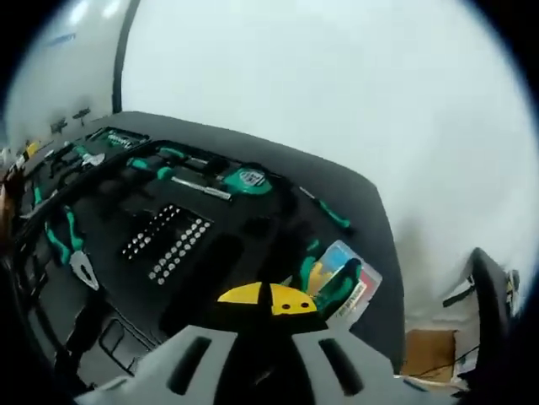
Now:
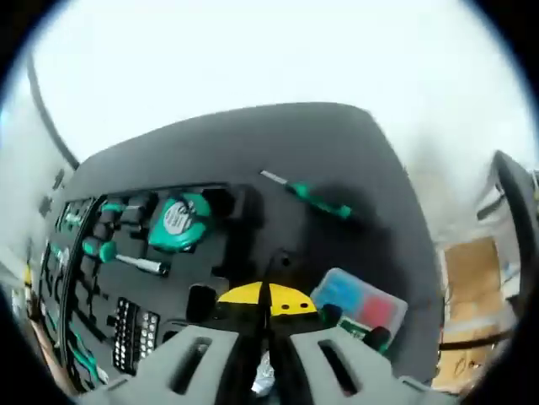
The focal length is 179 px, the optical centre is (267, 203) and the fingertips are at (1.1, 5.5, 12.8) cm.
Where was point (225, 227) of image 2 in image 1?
[283, 196]
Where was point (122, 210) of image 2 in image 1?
[187, 157]
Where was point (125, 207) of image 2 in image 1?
[190, 157]
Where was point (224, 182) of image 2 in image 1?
[282, 176]
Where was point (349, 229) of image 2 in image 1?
[345, 233]
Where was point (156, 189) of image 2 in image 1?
[226, 158]
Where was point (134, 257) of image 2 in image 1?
[200, 185]
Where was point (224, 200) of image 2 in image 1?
[283, 184]
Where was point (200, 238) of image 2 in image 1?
[263, 194]
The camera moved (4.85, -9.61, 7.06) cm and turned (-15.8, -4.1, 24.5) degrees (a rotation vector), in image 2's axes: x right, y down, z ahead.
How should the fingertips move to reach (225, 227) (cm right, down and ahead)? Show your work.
Same point in image 1: (283, 196)
Lens distortion: small
With the camera's turn undone = (283, 196) rotated by (15.8, 4.1, -24.5) degrees = (281, 137)
Disparity in y = 137 - 227 = -90 px
Pixels from centre = 137 - 203 = -66 px
Depth = (focal length * move down - pixels from centre * move ahead) / disparity = (179 * (-9.61) - (-66) * 7.06) / (-90) = (-1720.19 - (-465.96)) / (-90) = -1254.23 / (-90) = 13.9 cm
Right of the camera = (x - centre x) * depth / focal length = (225 - 267) * 13.9 / 179 = -3.3 cm
Down from the camera = (y - centre y) * depth / focal length = (227 - 203) * 13.9 / 179 = 1.9 cm
From the fingertips = (right, down, depth) - fingertips = (-3.3, 1.9, 13.9) - (1.1, 5.5, 12.8) = (-4.4, -3.6, 1.1) cm
Would the fingertips close on that exact spot? no
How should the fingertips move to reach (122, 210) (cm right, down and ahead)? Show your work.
Same point in image 1: (187, 157)
Lens distortion: large, but it mostly cancels out here
With the camera's turn undone = (187, 157) rotated by (15.8, 4.1, -24.5) degrees = (173, 142)
Disparity in y = 142 - 210 = -68 px
Pixels from centre = 142 - 203 = -61 px
Depth = (focal length * move down - pixels from centre * move ahead) / disparity = (179 * (-9.61) - (-61) * 7.06) / (-68) = (-1720.19 - (-430.66)) / (-68) = -1289.53 / (-68) = 19.0 cm
Right of the camera ~ -20.3 cm
Down from the camera ~ 1.1 cm
From the fingertips = (right, down, depth) - fingertips = (-20.3, 1.1, 19.0) - (1.1, 5.5, 12.8) = (-21.4, -4.4, 6.2) cm
Would the fingertips close on that exact spot? no
